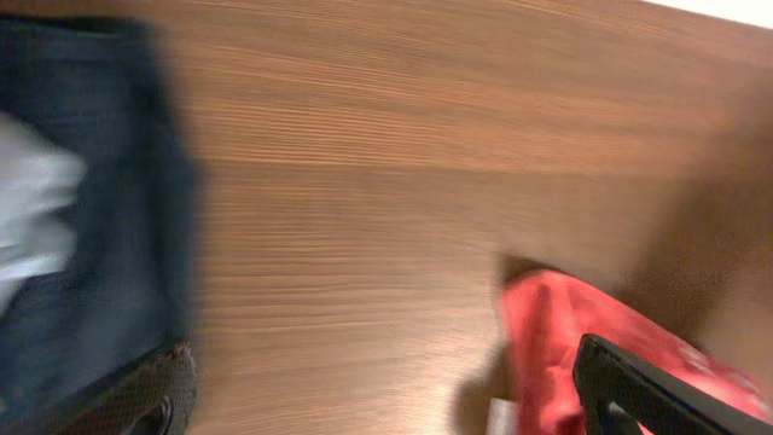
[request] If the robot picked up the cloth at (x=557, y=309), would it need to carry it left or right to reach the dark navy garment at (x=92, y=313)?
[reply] left
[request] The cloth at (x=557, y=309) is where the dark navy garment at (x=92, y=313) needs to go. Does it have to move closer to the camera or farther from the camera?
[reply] farther
